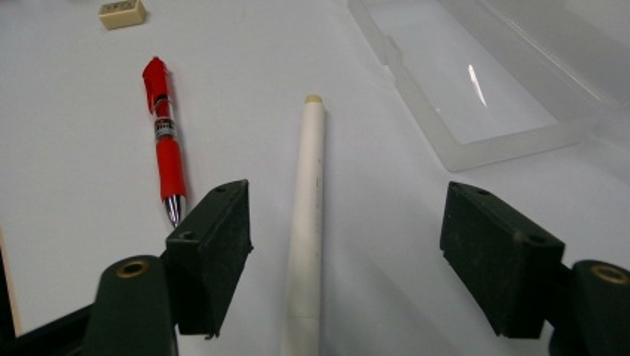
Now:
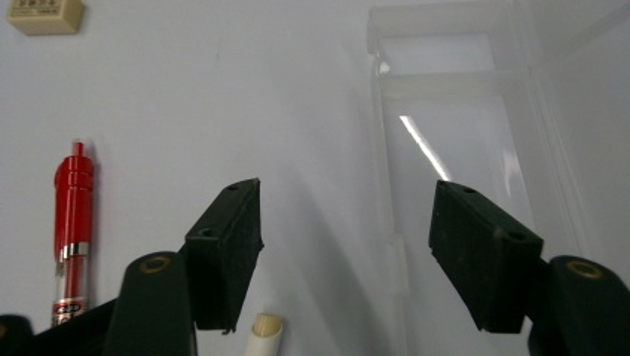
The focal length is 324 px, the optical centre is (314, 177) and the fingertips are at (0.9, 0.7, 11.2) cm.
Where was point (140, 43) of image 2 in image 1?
[189, 19]
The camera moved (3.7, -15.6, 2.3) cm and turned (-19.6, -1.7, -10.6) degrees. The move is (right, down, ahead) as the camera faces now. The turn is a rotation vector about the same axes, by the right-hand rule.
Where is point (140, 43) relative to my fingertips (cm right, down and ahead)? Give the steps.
Same point in image 1: (189, 19)
Lens distortion: small
Without the rotation = (189, 19) rotated by (19.6, 1.7, 10.6) degrees = (217, -179)
Disparity in y = -179 - 43 = -222 px
Pixels from centre = -179 - 177 = -356 px
Depth = (focal length × move down - pixels from centre × move ahead) / disparity = (324 × (-15.6) - (-356) × 2.3) / (-222) = (-5054.4 - (-818.8)) / (-222) = -4235.6 / (-222) = 19.1 cm
Right of the camera ≈ -10.4 cm
Down from the camera ≈ -8.0 cm
Offset = (right, down, depth) - fingertips = (-10.4, -8.0, 19.1) - (0.9, 0.7, 11.2) = (-11.3, -8.7, 7.9) cm
Between the fingers? no
